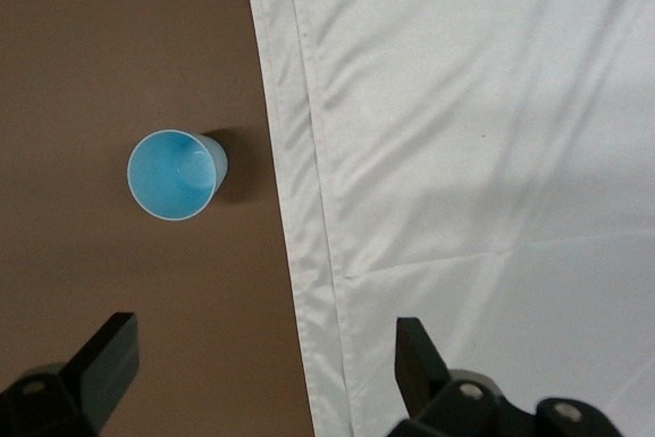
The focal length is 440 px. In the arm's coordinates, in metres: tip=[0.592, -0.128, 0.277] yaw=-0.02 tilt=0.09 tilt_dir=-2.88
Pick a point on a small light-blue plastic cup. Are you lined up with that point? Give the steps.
Small light-blue plastic cup: at (176, 168)
Where the gripper would land: (310, 200)
Offset right in the image ≈ -0.135 m
Offset up in the image ≈ 0.034 m
Image right, in the arm's axes = (cos(yaw), sin(yaw)) = (cos(-0.02), sin(-0.02)) = (1.000, -0.020)
Image up, in the arm's axes = (-sin(yaw), cos(yaw)) = (0.020, 1.000)
Move = offset right * image right + offset up * image up = -0.135 * (1.000, -0.020) + 0.034 * (0.020, 1.000) = (-0.134, 0.037) m
Goal = tip + move = (0.592, -0.128) + (-0.134, 0.037) = (0.458, -0.091) m
Length of the move = sqrt((-0.134)^2 + 0.037^2) = 0.139 m
Lined up (within 0.02 m)? 0.139 >= 0.02, so no
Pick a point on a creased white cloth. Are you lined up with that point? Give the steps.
Creased white cloth: at (456, 41)
Where the gripper would land: (310, 200)
Offset right in the image ≈ 0.139 m
Offset up in the image ≈ 0.151 m
Image right, in the arm's axes = (cos(yaw), sin(yaw)) = (cos(-0.02), sin(-0.02)) = (1.000, -0.020)
Image up, in the arm's axes = (-sin(yaw), cos(yaw)) = (0.020, 1.000)
Move = offset right * image right + offset up * image up = 0.139 * (1.000, -0.020) + 0.151 * (0.020, 1.000) = (0.142, 0.148) m
Goal = tip + move = (0.592, -0.128) + (0.142, 0.148) = (0.734, 0.020) m
Length of the move = sqrt(0.142^2 + 0.148^2) = 0.205 m
Lined up (within 0.02 m)? 0.205 >= 0.02, so no
